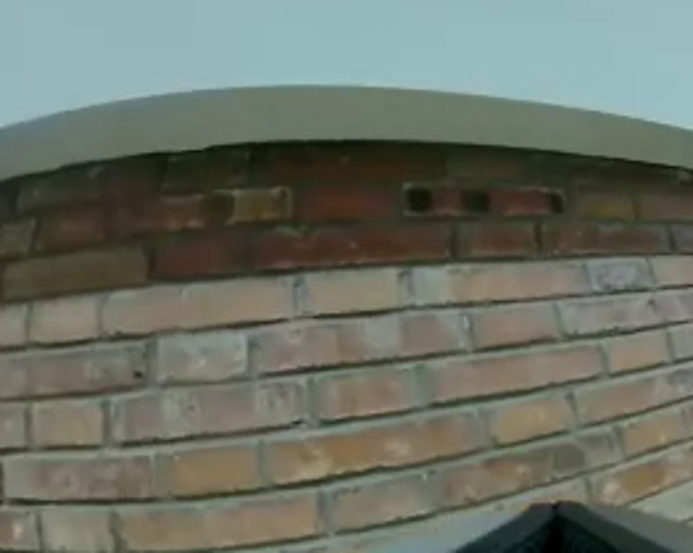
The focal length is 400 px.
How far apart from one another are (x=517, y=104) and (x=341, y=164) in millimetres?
232

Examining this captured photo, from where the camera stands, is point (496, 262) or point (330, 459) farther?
point (496, 262)

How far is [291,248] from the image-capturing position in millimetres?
500

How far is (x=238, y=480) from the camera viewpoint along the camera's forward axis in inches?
16.78

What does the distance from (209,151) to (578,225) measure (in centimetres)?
50.2

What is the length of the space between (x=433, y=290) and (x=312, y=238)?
0.156 metres

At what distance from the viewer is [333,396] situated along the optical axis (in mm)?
445

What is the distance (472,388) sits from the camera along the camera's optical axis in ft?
1.420

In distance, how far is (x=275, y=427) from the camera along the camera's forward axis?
44.0cm

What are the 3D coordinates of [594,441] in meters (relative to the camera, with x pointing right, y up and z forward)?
(0.289, -0.208, 0.396)

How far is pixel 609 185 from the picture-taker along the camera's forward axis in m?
0.504

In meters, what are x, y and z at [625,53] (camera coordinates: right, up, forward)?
(0.338, 0.321, 0.412)

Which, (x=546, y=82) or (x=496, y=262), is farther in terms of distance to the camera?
(x=496, y=262)

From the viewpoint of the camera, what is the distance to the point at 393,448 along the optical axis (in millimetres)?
421

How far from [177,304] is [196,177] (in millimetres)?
157

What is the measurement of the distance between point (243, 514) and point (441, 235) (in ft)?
1.278

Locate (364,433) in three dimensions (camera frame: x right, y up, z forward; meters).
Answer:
(0.012, -0.168, 0.429)

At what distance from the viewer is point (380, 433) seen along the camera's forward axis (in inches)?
16.83

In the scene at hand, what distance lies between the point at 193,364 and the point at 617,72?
0.616 m

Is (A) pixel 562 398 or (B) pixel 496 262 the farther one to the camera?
(B) pixel 496 262

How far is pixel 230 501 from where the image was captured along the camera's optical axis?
420 millimetres
